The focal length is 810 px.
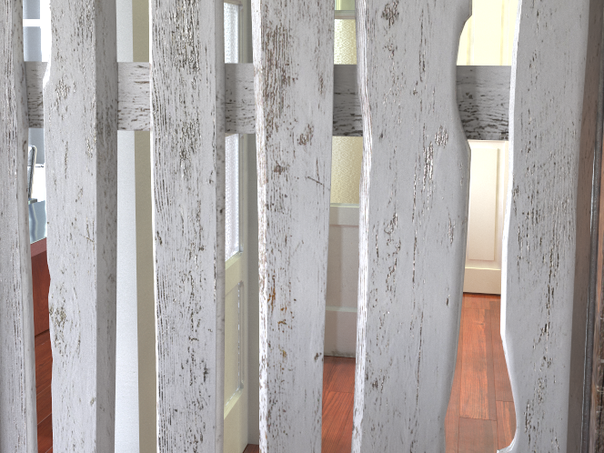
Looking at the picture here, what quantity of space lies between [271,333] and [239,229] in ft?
4.71

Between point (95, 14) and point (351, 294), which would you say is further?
point (351, 294)

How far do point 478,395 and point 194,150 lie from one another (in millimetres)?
2431

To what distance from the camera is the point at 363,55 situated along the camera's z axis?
128cm

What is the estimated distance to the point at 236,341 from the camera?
288 centimetres

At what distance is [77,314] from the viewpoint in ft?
4.84

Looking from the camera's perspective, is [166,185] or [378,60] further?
[166,185]

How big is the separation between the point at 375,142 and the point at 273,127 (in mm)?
171

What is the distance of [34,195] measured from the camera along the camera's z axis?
5015 mm

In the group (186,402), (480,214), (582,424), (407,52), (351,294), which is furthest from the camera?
(480,214)

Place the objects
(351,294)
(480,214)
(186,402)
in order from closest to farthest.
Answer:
(186,402) → (351,294) → (480,214)

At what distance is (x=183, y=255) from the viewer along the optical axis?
1.41 m

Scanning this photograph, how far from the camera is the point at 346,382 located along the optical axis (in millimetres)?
3586

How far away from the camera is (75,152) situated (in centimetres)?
141

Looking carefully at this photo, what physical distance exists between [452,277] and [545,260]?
15 cm

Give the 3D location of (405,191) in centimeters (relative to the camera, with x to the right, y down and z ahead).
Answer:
(17, -6, 131)

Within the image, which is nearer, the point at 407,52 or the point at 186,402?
the point at 407,52

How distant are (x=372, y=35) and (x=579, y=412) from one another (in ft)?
2.28

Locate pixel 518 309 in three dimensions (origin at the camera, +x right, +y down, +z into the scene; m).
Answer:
(0.35, 0.13, 1.31)

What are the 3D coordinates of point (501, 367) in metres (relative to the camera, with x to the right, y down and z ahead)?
(0.91, 0.64, 3.76)

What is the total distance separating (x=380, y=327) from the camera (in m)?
1.36

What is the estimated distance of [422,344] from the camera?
1353 millimetres

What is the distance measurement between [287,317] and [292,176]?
24 centimetres
